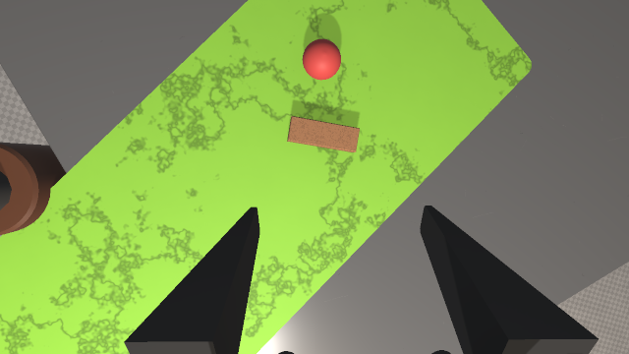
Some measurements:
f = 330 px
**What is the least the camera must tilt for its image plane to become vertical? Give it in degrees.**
About 82 degrees

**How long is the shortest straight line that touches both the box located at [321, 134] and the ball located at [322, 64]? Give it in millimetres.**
About 42 mm

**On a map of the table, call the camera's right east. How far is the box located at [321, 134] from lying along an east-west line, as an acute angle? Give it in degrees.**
About 9 degrees

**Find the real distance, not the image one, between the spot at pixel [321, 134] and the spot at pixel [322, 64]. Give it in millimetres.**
About 69 mm

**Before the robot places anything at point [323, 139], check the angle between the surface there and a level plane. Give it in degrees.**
About 0 degrees

